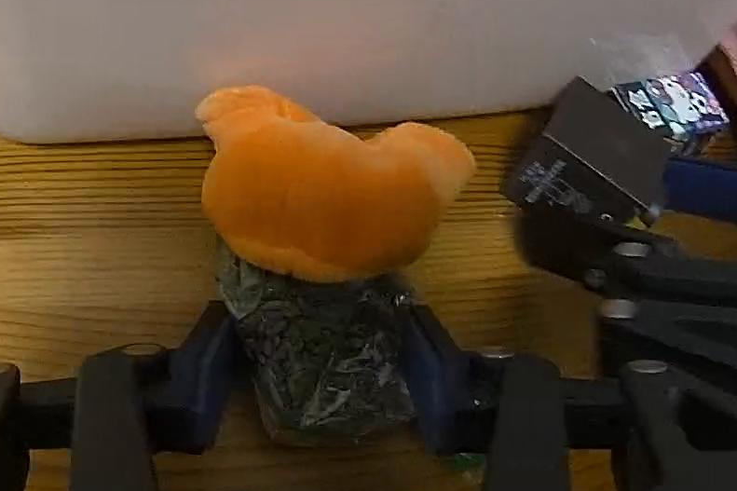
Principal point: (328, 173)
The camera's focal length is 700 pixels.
Input: What would the coordinates of the orange toy be in the camera's reference frame (x right, y down, z forward), in millimetres?
Output: (-3, 9, 135)
